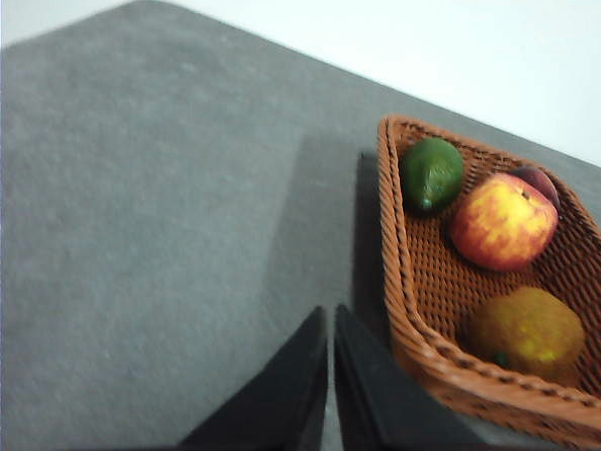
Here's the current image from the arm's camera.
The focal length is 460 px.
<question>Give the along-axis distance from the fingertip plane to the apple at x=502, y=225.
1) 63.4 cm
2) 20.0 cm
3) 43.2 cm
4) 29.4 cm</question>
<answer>2</answer>
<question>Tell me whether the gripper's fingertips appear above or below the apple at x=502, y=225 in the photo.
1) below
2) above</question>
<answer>1</answer>
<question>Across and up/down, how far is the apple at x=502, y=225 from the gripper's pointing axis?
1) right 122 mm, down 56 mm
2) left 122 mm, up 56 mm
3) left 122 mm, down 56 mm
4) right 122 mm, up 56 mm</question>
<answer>1</answer>
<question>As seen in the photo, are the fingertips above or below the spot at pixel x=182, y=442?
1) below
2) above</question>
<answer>2</answer>
